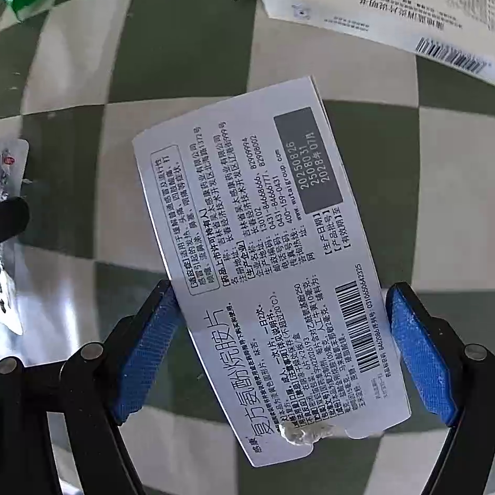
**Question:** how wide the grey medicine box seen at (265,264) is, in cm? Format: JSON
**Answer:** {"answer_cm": 7.6}

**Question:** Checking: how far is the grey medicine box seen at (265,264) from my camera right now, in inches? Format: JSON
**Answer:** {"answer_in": 4.7}

